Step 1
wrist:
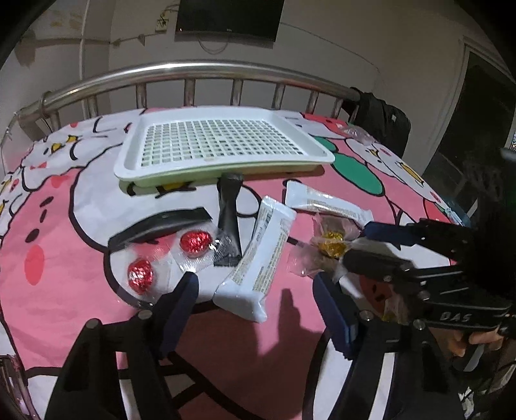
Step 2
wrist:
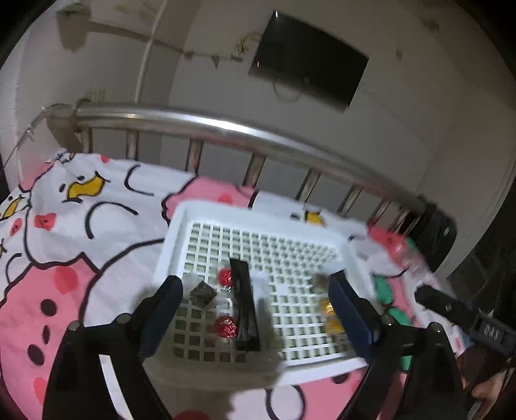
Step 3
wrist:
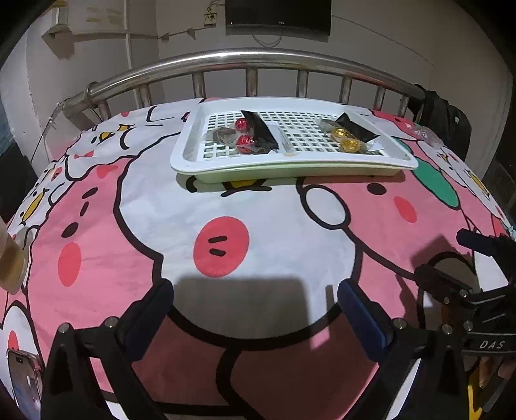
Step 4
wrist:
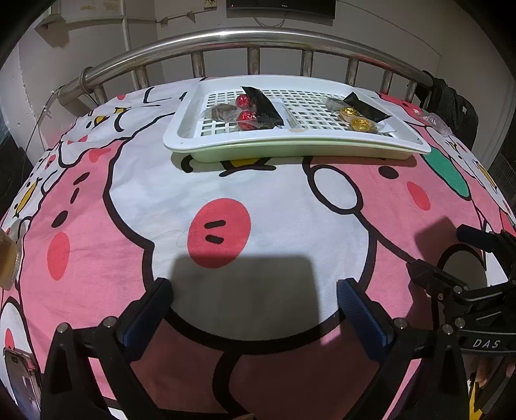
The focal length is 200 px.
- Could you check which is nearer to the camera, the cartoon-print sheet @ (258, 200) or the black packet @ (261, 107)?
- The cartoon-print sheet, I think.
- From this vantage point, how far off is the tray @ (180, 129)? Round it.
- Roughly 17 centimeters from the viewpoint.
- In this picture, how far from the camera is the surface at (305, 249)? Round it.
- Looks like 13 centimeters.
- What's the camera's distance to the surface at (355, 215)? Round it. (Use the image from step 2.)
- 55 centimeters from the camera.
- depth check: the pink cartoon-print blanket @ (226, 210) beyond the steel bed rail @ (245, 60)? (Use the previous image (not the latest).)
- Nope
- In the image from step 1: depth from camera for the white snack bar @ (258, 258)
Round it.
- The depth is 17 centimeters.
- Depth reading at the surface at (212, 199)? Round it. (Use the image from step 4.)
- 15 centimeters.
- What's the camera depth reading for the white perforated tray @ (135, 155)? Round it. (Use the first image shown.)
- Estimated at 24 centimeters.
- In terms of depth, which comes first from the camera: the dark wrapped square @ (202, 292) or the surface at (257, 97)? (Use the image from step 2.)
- It looks like the dark wrapped square @ (202, 292) is nearer.
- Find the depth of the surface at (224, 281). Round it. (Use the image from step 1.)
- That's 15 centimeters.
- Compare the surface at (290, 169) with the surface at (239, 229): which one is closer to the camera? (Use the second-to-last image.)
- Going with the surface at (239, 229).
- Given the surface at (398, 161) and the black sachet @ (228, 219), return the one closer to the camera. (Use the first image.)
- The black sachet @ (228, 219) is in front.
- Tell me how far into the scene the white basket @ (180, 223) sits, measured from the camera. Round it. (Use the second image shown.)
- About 26 centimeters from the camera.
